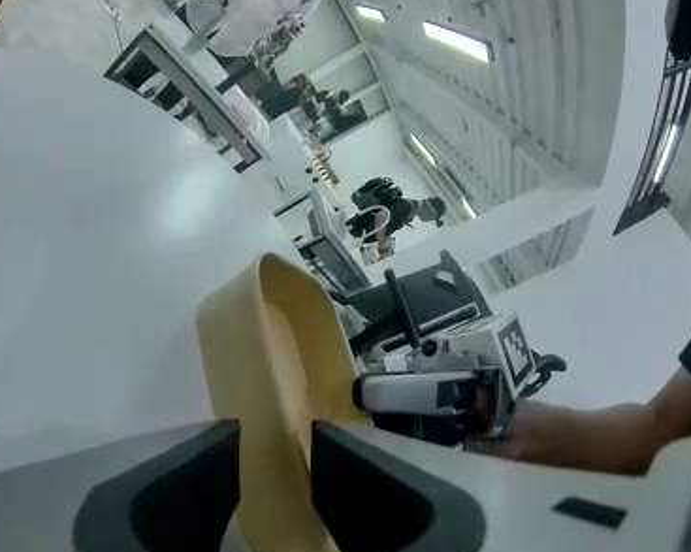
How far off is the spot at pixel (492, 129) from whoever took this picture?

307.1 cm.

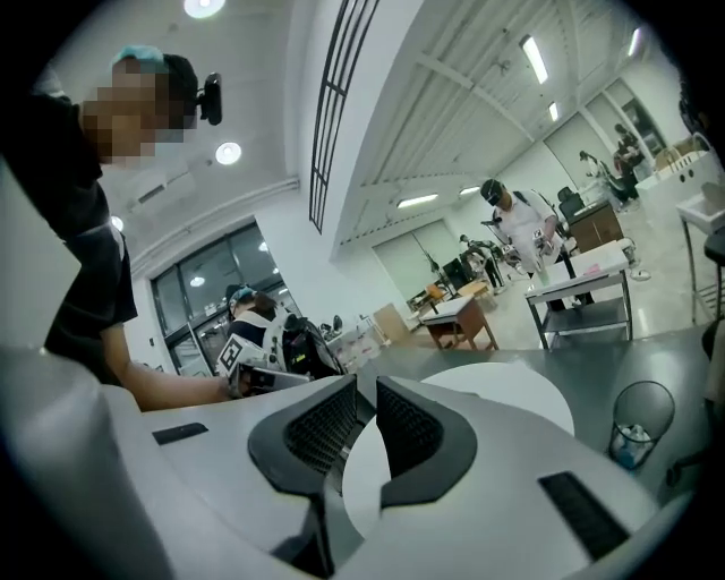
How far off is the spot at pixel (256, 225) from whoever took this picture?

399.0 cm.

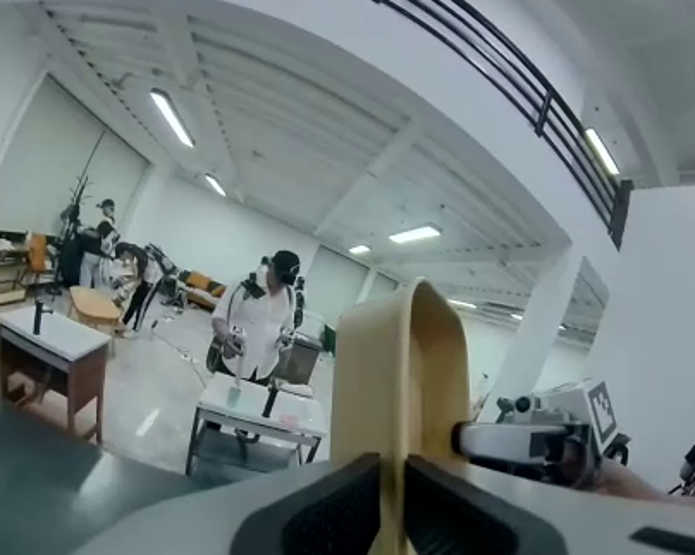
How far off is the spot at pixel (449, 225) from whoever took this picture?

320.6 cm.

